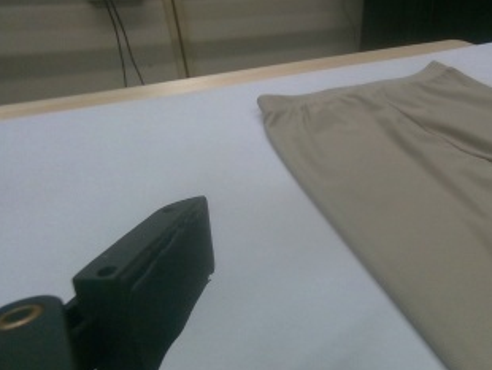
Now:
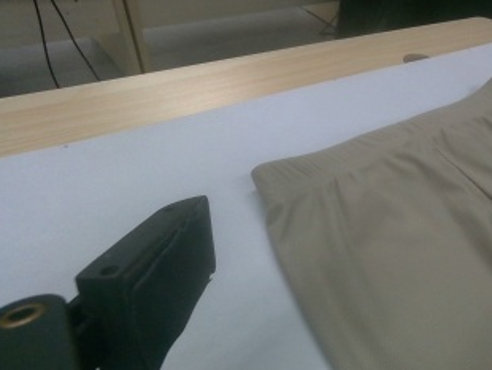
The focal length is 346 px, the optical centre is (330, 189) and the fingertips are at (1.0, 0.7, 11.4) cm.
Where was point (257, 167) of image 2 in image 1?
[260, 95]
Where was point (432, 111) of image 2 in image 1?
[381, 80]
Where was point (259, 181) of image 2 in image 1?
[260, 102]
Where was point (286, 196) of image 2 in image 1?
[275, 108]
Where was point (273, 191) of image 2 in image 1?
[268, 105]
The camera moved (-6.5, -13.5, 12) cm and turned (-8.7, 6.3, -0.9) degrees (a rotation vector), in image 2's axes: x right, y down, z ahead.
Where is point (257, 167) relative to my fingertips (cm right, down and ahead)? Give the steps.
Match in image 1: (260, 95)
Lens distortion: small
Corrected for the turn = (260, 95) rotated by (8.7, -6.3, 0.9) degrees = (216, 30)
Parallax in y = 30 − 167 = -137 px
Pixels from centre = 30 − 189 = -159 px
Depth = (focal length × move down − pixels from centre × move ahead) / parallax = (346 × (-13.5) − (-159) × 12) / (-137) = (-4671 − (-1908)) / (-137) = -2763 / (-137) = 20.2 cm
Right of the camera = (x − centre x) × depth / focal length = (257 − 330) × 20.2 / 346 = -4.3 cm
Down from the camera = (y − centre y) × depth / focal length = (167 − 189) × 20.2 / 346 = -1.3 cm
From the fingertips = (right, down, depth) − fingertips = (-4.3, -1.3, 20.2) − (1.0, 0.7, 11.4) = (-5.3, -2.0, 8.8) cm
Between the fingers? no
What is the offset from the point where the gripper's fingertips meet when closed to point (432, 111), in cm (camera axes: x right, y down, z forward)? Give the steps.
Match in image 1: (381, 80)
Lens distortion: small
Corrected for the turn = (381, 80) rotated by (8.7, -6.3, 0.9) degrees = (347, 21)
Parallax in y = 21 − 111 = -90 px
Pixels from centre = 21 − 189 = -168 px
Depth = (focal length × move down − pixels from centre × move ahead) / parallax = (346 × (-13.5) − (-168) × 12) / (-90) = (-4671 − (-2016)) / (-90) = -2655 / (-90) = 29.5 cm
Right of the camera = (x − centre x) × depth / focal length = (432 − 330) × 29.5 / 346 = 8.7 cm
Down from the camera = (y − centre y) × depth / focal length = (111 − 189) × 29.5 / 346 = -6.7 cm
From the fingertips = (right, down, depth) − fingertips = (8.7, -6.7, 29.5) − (1.0, 0.7, 11.4) = (7.7, -7.4, 18.1) cm
Between the fingers? no
